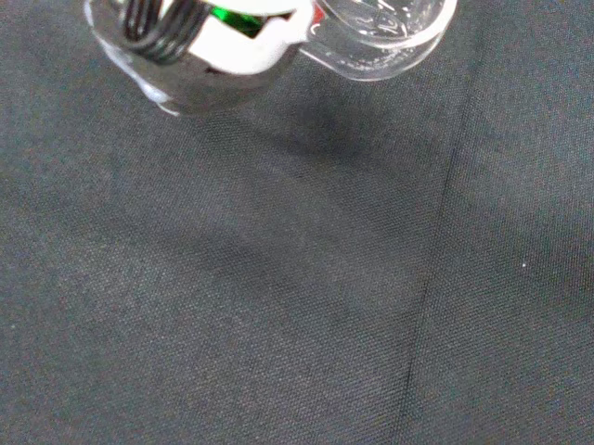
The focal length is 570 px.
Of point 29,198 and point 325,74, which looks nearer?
point 29,198

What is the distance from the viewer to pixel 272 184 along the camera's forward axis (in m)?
0.156

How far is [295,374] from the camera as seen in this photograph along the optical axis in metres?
0.138

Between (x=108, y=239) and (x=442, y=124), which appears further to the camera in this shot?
(x=442, y=124)

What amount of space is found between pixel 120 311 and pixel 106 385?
17mm

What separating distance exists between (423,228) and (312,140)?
0.132 feet

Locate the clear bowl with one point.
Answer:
[384,29]

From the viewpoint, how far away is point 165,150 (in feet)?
0.510

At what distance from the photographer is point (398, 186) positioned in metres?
0.161

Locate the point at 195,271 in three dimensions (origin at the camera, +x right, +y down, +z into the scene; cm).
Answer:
(-2.6, 1.2, 14.4)

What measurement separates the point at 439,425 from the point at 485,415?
0.012 meters

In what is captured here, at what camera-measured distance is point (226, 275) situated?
5.69 inches

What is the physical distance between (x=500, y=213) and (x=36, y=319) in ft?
0.410

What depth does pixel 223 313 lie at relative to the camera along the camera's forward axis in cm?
14.1

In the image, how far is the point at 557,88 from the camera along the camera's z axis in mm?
183

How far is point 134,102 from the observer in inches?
6.29

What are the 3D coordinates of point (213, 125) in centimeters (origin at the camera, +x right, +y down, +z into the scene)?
(-2.4, -2.8, 16.1)

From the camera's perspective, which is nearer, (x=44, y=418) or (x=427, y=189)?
(x=44, y=418)
